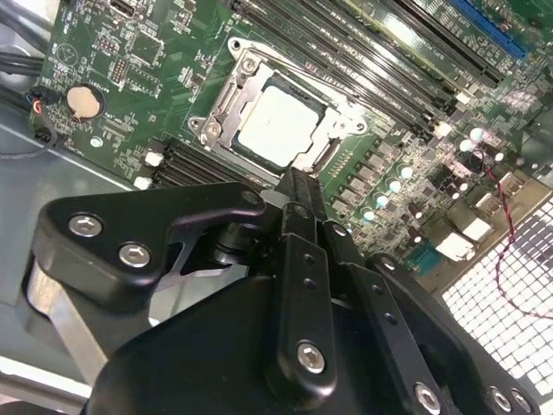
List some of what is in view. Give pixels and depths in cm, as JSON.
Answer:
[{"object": "cpu", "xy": [276, 125], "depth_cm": 22.2}, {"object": "motherboard", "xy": [129, 50], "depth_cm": 20.8}]

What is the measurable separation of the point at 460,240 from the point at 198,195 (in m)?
0.210

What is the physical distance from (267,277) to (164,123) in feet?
0.575

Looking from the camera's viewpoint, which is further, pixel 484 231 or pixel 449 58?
pixel 484 231

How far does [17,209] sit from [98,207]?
0.144m

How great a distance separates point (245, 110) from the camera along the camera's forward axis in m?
0.218

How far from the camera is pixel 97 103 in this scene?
217 millimetres

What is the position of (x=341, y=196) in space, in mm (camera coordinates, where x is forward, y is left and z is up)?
(254, -48, 8)

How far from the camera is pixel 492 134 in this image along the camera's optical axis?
23.4cm

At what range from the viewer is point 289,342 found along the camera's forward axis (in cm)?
6.3

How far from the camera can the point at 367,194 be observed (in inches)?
10.09

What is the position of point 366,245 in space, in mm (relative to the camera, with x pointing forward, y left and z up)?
(280, -73, -31)

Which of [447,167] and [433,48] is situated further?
[447,167]

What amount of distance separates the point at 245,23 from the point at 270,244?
0.497 ft

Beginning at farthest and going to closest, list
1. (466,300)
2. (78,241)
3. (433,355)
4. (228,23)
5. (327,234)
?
(466,300)
(228,23)
(327,234)
(433,355)
(78,241)

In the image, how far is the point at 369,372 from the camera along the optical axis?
7.3 cm

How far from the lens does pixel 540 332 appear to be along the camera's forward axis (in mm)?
185

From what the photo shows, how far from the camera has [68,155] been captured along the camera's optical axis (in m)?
0.236
